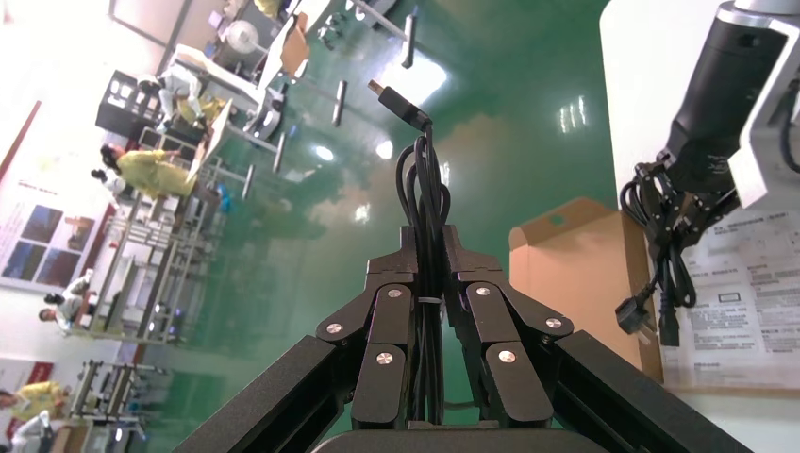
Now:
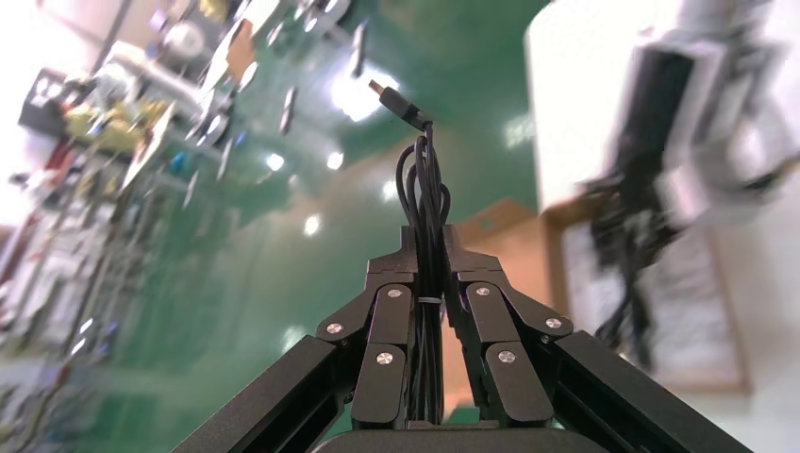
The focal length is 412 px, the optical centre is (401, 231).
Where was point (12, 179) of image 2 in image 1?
[94, 174]
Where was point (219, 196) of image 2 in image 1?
[274, 187]
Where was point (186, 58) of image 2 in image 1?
[241, 54]
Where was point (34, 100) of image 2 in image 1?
[108, 101]
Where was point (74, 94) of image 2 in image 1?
[141, 95]
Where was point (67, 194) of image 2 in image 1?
[139, 188]
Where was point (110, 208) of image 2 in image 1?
[175, 200]
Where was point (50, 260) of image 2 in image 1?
[125, 250]
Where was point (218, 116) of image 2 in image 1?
[272, 110]
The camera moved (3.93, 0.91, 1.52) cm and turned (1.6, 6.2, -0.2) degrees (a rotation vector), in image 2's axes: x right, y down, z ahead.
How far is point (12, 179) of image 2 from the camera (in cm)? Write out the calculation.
Match in image 1: (94, 174)
Lens distortion: small
Without the rotation = (94, 174) rotated by (-1.6, -6.2, 0.2) degrees = (20, 180)
Disparity in x = 20 - 12 = 8 px, too small to triangulate
Depth ≈ 461.1 cm
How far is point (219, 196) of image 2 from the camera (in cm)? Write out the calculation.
Match in image 1: (274, 187)
Lens distortion: small
Without the rotation = (274, 187) rotated by (-1.6, -6.2, 0.2) degrees = (224, 197)
Disparity in x = 224 - 219 = 5 px, too small to triangulate
Depth ≈ 405.6 cm
